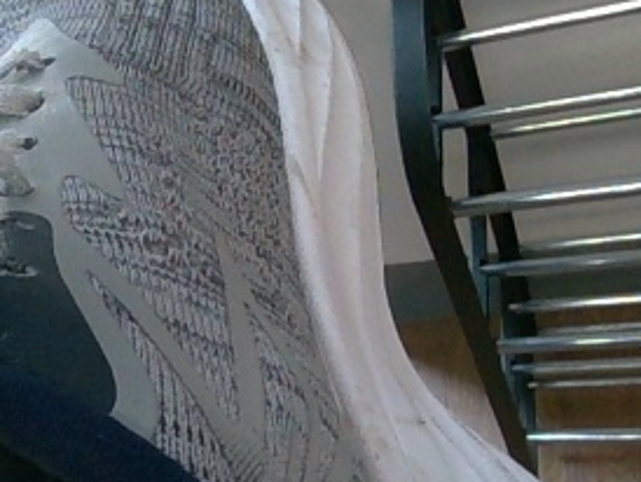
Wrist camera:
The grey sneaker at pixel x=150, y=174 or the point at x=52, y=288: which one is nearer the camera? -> The point at x=52, y=288 is closest.
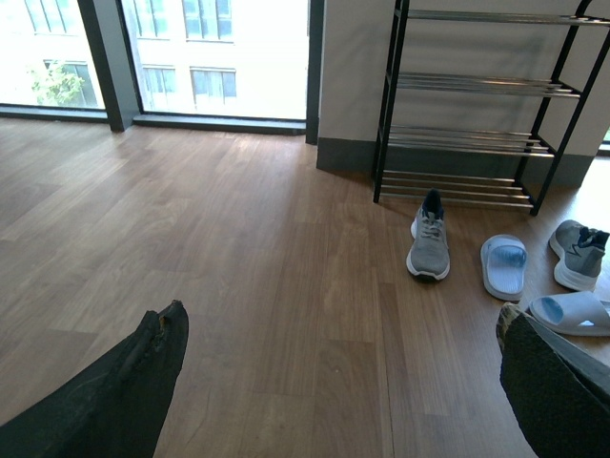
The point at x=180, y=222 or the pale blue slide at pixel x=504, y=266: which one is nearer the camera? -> The pale blue slide at pixel x=504, y=266 is closest.
